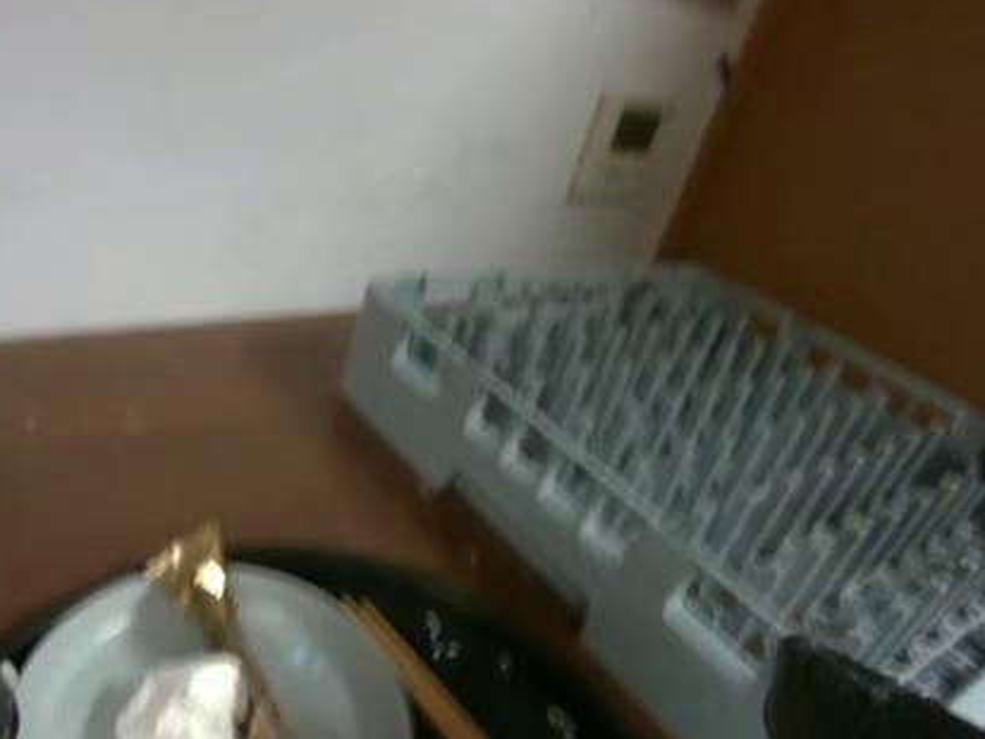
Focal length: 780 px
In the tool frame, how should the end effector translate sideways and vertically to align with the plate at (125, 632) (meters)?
Shift 0.141 meters left and 0.211 meters down.
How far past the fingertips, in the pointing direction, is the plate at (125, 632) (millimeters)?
The plate at (125, 632) is 240 millimeters ahead.
